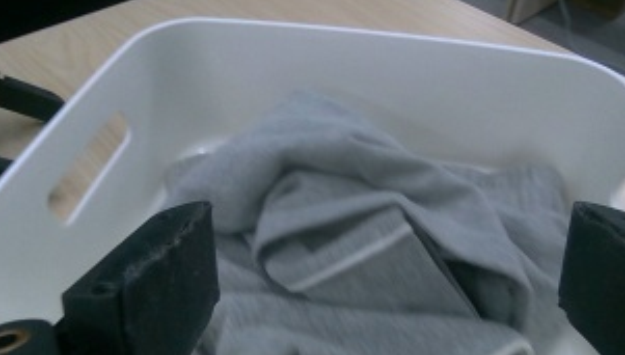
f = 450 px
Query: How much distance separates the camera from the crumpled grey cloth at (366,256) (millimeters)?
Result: 208 millimeters
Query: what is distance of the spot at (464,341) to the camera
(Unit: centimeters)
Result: 20 centimeters
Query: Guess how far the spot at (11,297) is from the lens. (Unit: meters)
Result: 0.20 meters
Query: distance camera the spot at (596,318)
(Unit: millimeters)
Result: 80 millimeters
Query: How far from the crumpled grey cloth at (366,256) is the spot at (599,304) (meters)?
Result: 0.13 meters
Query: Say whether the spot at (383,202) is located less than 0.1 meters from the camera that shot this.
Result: no
